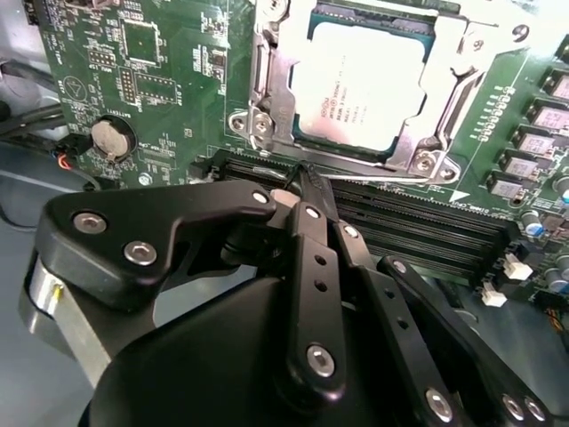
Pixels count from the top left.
1. What's the depth to the point at (492,187)?
Close to 144 millimeters.
2. What's the depth to the cpu at pixel (364,84)?
Close to 130 millimeters.
3. What's the depth to the point at (507,193)?
Close to 144 millimeters.
4. What's the depth to the point at (56,309)?
Close to 74 millimeters.
5. What's the depth to the point at (210,30)?
Close to 139 millimeters.
6. What's the depth to the point at (267,105)?
Close to 149 millimeters.
